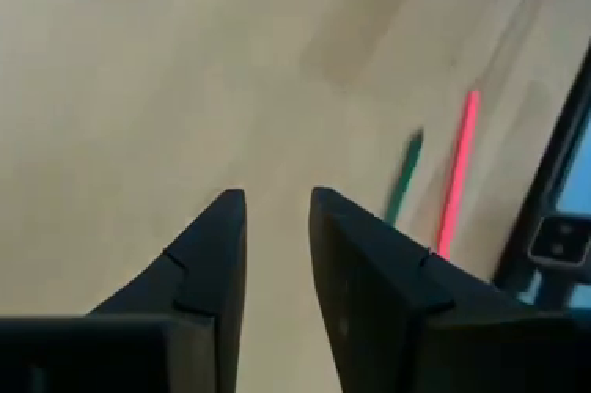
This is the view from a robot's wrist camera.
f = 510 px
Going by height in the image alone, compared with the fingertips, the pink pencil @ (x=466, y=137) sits higher.
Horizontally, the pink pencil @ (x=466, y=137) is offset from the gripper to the right.
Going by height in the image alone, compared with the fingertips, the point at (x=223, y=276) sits lower.
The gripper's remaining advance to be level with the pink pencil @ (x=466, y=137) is 28.3cm.
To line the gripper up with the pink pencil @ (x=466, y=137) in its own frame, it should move 17.9cm to the right and 9.0cm down.
